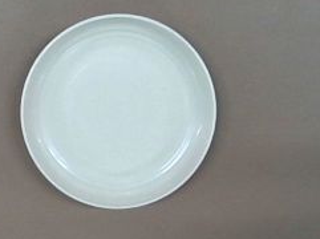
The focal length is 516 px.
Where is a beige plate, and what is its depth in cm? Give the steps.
Pixel: (119, 111)
Edges: (20, 111), (217, 111)
Span in the image = 217 − 20 = 197 px
True span ≈ 20.0 cm
Depth = focal length × true span / span in the image = 516 × 20.0 / 197 = 52.4 cm
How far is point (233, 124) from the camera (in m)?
0.548
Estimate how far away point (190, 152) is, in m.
0.539
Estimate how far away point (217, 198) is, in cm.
56.9
